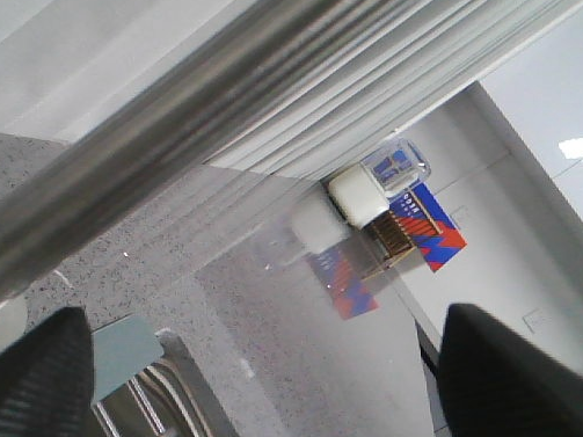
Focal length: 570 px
Along the optical axis, what's the offset from the point at (190, 125) to the point at (264, 388)?
Answer: about 0.461 metres
Work out how far the point at (556, 107) is from the camera's viewpoint.
Answer: about 2.539 metres
what's the real distance the point at (190, 125) to the point at (145, 409)
Answer: about 0.314 metres
Tell me the distance from the viewpoint to the point at (145, 409).
Answer: about 0.394 metres
Based on this photo, what's the distance between the point at (556, 107) and the faucet pipe @ (202, 108)?
Answer: about 2.720 metres
Which is more close to camera, the faucet pipe @ (202, 108) or the point at (566, 384)?
Answer: the point at (566, 384)
Less than 0.22 metres between the lens and the point at (341, 9)? Reply YES or NO.
Answer: YES
Distance of the point at (203, 60) from the lens?
Answer: about 0.128 metres
